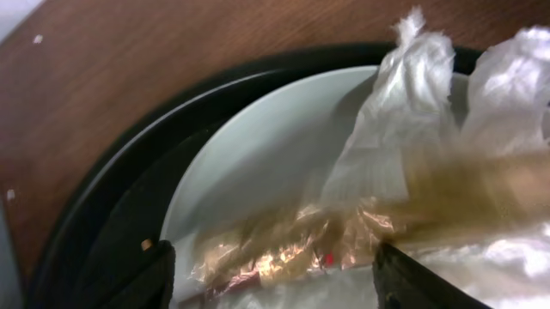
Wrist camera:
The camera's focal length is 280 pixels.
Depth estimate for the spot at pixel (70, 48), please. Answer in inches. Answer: 8.0 in
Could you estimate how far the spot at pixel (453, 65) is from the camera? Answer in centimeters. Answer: 9.7 cm
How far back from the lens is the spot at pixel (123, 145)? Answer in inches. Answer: 5.9 in
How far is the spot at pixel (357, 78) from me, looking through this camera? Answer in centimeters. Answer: 10.9 cm
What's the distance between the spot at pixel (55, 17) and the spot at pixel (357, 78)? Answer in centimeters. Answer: 23.5 cm
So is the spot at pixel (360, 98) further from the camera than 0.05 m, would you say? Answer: yep
